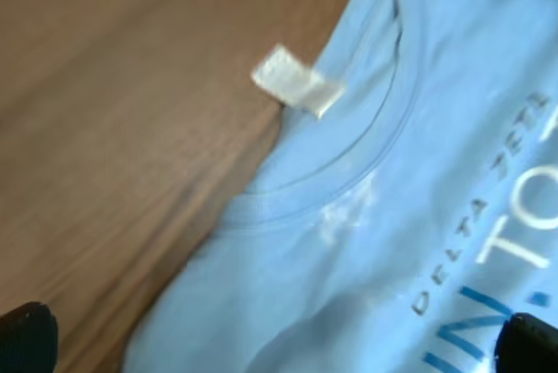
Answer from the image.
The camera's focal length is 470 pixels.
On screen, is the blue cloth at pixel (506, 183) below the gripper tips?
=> no
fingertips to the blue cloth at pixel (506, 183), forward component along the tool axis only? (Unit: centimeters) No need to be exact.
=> 17 centimeters
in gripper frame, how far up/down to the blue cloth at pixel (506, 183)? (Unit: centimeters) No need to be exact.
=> 6 centimeters down
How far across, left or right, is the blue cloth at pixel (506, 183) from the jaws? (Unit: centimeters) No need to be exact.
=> 13 centimeters right
